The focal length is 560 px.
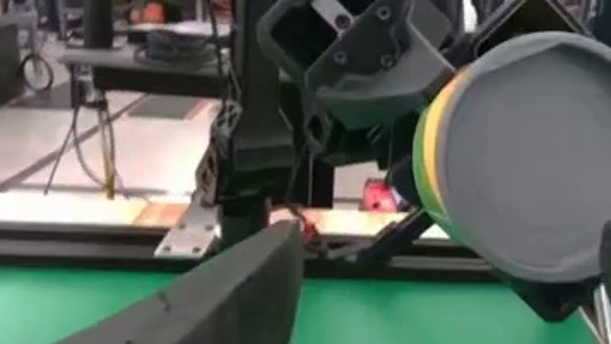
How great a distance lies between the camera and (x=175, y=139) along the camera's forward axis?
367.8cm

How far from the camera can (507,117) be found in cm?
13.2

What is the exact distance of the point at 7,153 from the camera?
128.96 inches

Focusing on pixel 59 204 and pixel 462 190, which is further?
pixel 59 204

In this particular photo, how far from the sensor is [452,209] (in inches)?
5.09

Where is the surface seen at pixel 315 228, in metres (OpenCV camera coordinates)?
(0.014, 0.065, 0.653)

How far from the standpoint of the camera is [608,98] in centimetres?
13.1

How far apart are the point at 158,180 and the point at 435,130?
3044 mm

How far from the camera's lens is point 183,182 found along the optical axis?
305.9 cm

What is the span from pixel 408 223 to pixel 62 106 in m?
3.941

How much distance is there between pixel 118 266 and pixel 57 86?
4326 mm

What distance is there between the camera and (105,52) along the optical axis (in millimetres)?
1022

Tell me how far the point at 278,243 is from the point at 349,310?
0.466 metres

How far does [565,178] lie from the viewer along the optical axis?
0.133m

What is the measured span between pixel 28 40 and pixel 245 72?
463.4 centimetres

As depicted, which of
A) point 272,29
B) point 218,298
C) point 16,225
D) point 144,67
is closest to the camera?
point 218,298

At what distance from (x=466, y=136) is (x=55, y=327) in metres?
0.488

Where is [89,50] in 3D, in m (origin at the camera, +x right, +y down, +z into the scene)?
(-0.369, -0.213, 1.034)

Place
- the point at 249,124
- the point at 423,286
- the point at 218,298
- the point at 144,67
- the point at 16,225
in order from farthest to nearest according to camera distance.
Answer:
the point at 144,67
the point at 16,225
the point at 423,286
the point at 249,124
the point at 218,298

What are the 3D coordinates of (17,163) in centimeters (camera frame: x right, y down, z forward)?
(-144.8, -5.0, 312.7)

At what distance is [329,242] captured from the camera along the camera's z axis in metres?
0.645

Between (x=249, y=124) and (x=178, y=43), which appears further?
(x=178, y=43)

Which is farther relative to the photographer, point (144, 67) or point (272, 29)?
point (144, 67)
